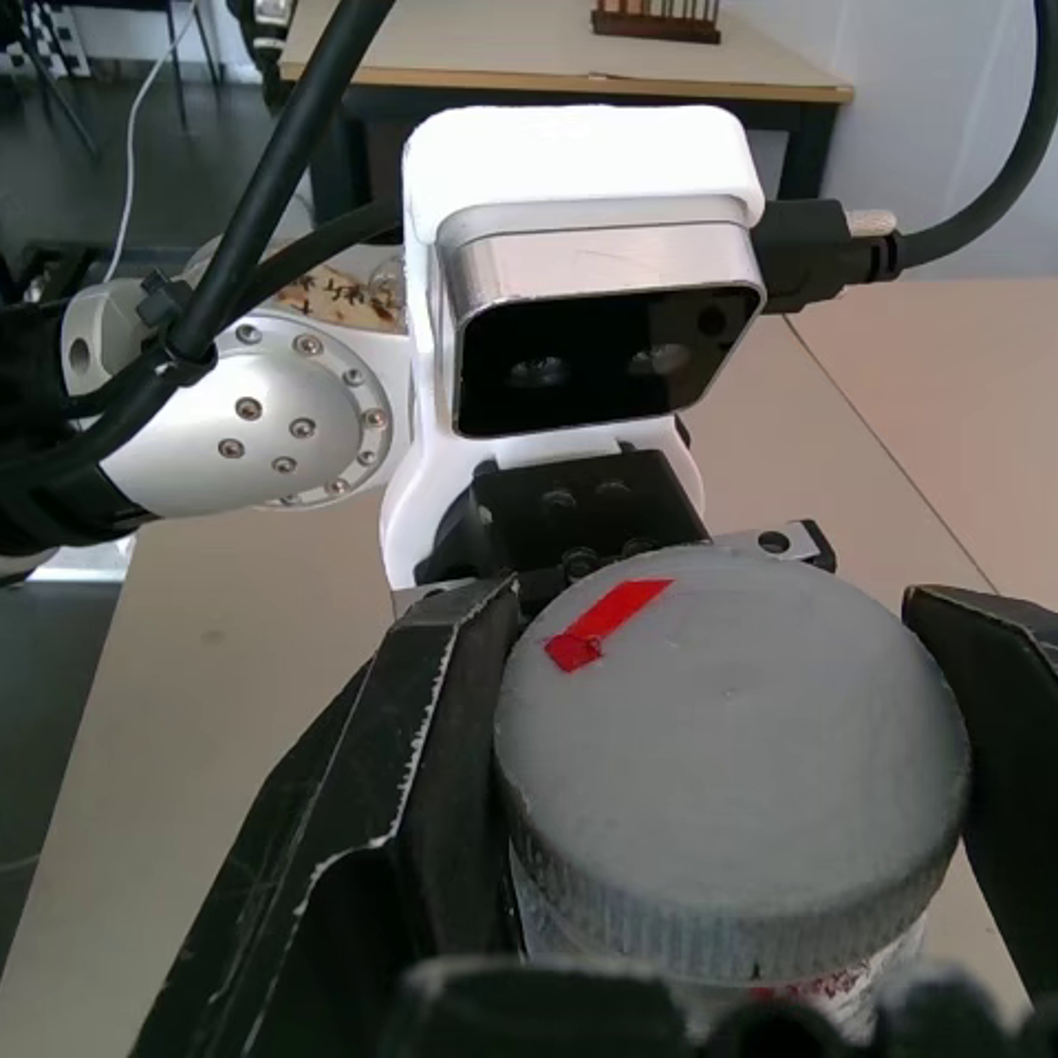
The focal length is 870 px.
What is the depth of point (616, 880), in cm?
7.0
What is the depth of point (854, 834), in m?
0.074
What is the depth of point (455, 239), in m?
0.106
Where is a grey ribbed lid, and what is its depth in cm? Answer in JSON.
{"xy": [726, 763], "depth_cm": 7.9}
